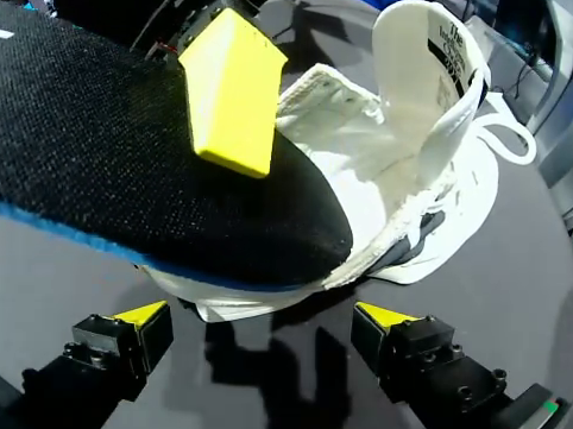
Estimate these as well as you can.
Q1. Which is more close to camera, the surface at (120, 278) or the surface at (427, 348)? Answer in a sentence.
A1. Of the two, the surface at (120, 278) and the surface at (427, 348), the one nearest the camera is the surface at (427, 348).

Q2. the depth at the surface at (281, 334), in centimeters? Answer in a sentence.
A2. By my estimate, the surface at (281, 334) is 16.6 centimetres from the camera.

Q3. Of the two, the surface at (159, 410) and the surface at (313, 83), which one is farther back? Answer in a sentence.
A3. Of the pair the surface at (159, 410) and the surface at (313, 83), the one farther out is the surface at (159, 410).

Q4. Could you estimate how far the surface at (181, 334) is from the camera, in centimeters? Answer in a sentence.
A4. Measured from the camera, the surface at (181, 334) is 16.4 centimetres away.

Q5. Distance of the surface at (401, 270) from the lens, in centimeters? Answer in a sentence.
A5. Relative to the camera, the surface at (401, 270) sits at a depth of 17.0 centimetres.

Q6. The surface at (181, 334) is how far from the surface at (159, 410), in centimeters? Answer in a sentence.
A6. Taking depth into account, the surface at (159, 410) and the surface at (181, 334) are 7.2 centimetres apart.

